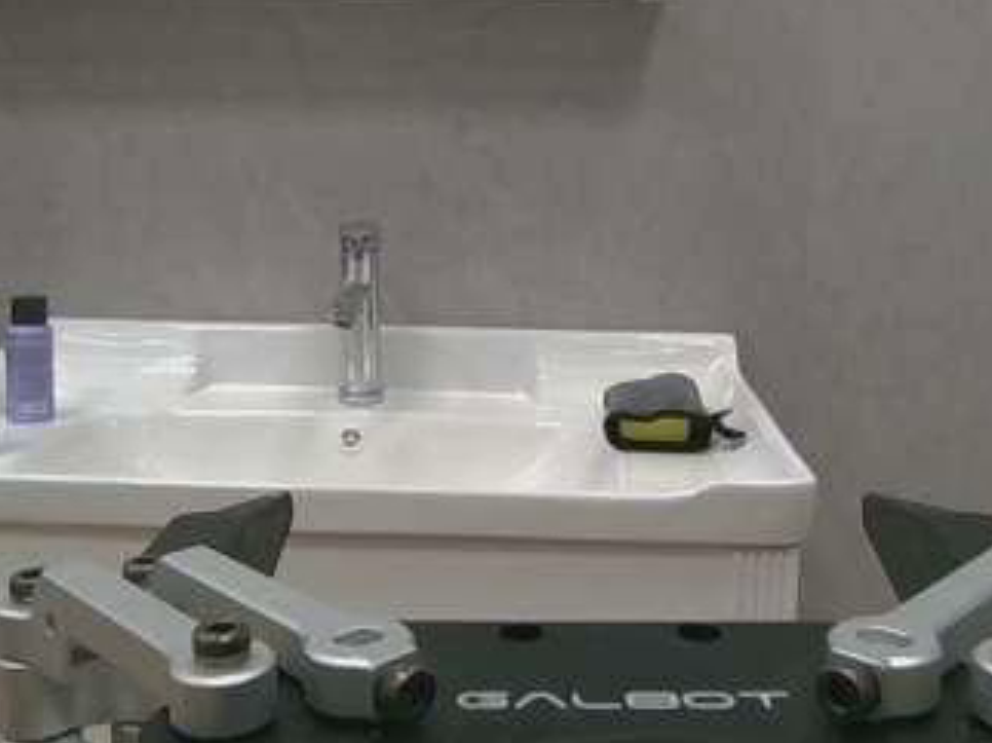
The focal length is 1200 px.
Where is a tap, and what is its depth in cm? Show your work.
Pixel: (355, 309)
Opposite edges: (354, 223), (358, 405)
Span in pixels = √((358 - 354)² + (405 - 223)²) = 182 px
Real span ≈ 19.3 cm
Distance from the camera = focal length · real span / span in pixels = 1200 · 19.3 / 182 = 127.3 cm
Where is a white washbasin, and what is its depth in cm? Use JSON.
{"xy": [177, 414], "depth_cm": 121.9}
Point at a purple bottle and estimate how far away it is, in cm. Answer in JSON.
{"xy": [32, 353], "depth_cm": 113.2}
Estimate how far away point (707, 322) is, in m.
1.324
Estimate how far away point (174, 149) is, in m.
1.319
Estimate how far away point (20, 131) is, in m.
1.322
